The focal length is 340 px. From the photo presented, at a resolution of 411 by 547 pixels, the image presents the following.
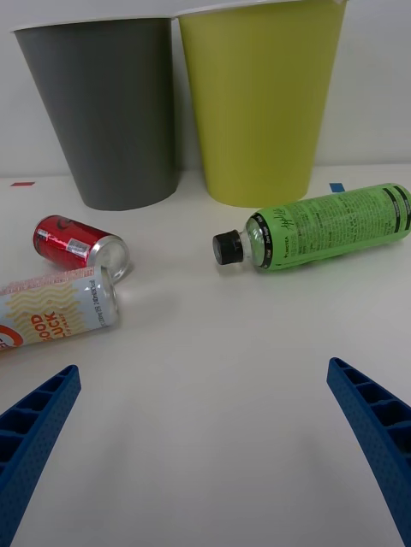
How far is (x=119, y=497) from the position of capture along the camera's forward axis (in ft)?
0.612

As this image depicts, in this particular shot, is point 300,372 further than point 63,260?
No

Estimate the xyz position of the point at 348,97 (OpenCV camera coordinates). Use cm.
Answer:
(23.0, -28.2, 53.0)

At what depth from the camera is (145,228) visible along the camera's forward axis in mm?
448

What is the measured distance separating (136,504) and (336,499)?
108mm

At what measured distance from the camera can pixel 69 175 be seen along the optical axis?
0.649 meters

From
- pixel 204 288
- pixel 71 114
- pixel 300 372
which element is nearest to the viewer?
pixel 300 372

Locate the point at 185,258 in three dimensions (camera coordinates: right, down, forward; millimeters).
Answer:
(-21, -18, 380)

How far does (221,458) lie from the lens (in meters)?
0.200

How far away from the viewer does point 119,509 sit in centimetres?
18.1

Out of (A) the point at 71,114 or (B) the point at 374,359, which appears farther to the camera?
(A) the point at 71,114

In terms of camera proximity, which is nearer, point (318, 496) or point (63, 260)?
point (318, 496)

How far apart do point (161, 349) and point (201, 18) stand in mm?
339

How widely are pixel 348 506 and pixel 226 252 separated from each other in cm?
20.8

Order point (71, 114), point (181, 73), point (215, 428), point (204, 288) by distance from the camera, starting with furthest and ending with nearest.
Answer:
point (181, 73) → point (71, 114) → point (204, 288) → point (215, 428)

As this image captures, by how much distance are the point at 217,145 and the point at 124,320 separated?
264 millimetres

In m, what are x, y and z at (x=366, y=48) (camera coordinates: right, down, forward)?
(0.239, -0.333, 0.489)

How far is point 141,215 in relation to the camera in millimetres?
481

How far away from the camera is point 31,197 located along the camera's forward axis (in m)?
0.571

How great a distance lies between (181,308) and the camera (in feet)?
1.023

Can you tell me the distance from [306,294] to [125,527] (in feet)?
0.747

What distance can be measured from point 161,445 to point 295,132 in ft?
1.232

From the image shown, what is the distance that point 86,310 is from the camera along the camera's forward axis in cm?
26.6
